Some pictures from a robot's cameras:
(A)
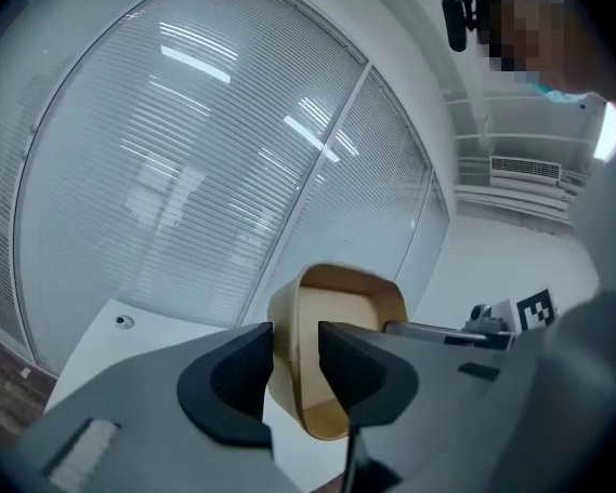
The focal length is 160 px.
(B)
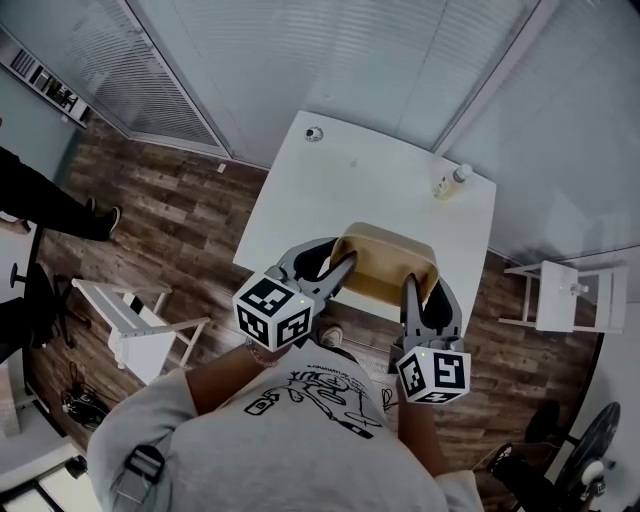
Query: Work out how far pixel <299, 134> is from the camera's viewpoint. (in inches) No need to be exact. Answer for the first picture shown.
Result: 22
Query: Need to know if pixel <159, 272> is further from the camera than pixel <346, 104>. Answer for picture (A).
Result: nope
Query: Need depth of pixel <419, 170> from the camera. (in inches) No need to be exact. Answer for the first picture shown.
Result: 45
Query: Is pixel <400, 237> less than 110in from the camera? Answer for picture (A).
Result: yep
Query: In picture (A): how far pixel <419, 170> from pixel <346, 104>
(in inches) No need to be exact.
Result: 35
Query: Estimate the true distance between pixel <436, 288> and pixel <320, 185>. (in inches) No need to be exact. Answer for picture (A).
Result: 80
